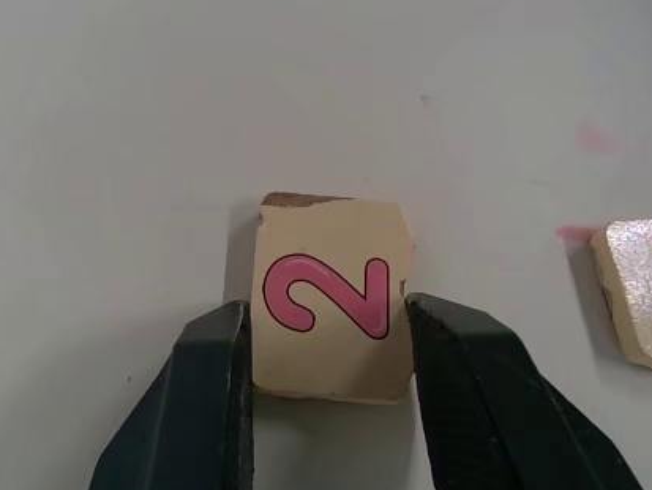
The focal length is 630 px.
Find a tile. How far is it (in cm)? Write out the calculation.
Position in the image: (332, 256)
Opposite edges: (330, 398), (333, 197)
Apparent span = sqrt((333 - 330)^2 + (398 - 197)^2) = 201 px
True span ≈ 3.3 cm
Depth = focal length * true span / apparent span = 630 * 3.3 / 201 = 10.3 cm
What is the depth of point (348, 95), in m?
0.122
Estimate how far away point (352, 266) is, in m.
0.102
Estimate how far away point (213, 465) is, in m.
0.062
